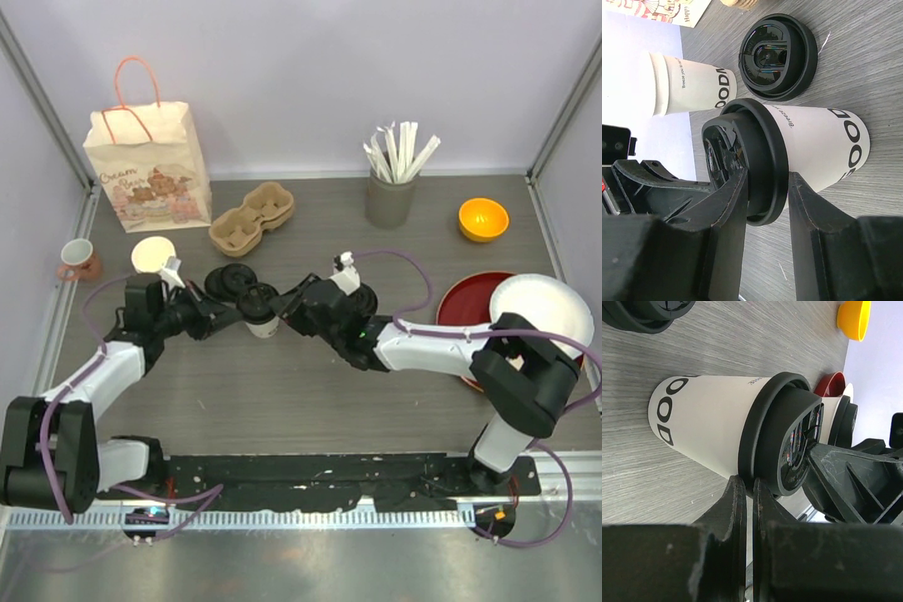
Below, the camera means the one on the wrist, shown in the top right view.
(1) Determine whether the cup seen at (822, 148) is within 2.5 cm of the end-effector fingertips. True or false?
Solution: False.
